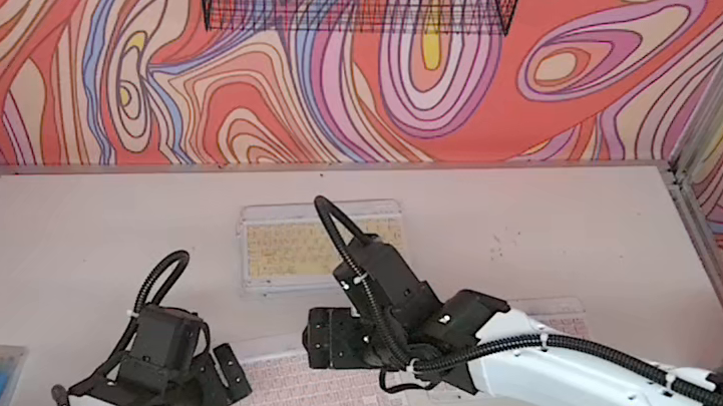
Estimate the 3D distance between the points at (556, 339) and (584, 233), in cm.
63.5
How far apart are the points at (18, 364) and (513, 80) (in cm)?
83.9
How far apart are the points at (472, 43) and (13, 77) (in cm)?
69.8
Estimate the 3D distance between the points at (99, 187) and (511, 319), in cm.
85.2
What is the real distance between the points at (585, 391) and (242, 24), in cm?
74.5
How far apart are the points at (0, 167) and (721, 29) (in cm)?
115.7
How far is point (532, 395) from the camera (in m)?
0.578
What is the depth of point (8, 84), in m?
1.137
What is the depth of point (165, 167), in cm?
125.8
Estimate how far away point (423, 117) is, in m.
1.195
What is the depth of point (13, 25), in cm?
105.5
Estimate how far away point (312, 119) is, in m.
1.199
